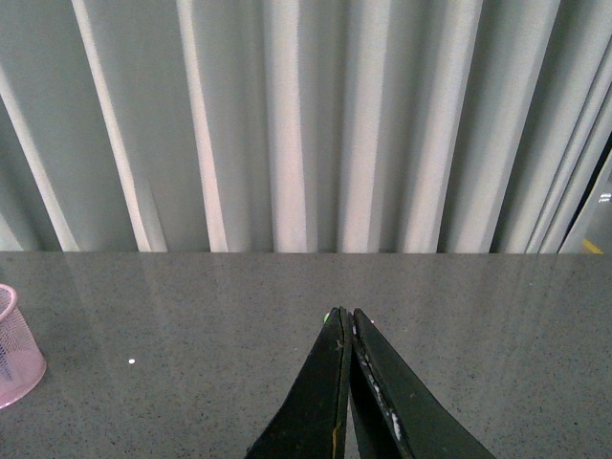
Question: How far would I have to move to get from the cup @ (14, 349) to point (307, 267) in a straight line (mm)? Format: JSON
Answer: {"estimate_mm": 384}

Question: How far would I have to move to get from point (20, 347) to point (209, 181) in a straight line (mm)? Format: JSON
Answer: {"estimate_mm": 312}

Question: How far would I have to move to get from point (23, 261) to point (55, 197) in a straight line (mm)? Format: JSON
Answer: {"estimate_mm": 133}

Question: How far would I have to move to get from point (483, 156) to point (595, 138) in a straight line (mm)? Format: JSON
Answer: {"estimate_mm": 148}

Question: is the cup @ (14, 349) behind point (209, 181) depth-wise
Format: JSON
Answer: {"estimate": false}

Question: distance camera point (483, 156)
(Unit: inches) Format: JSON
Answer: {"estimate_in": 21.9}

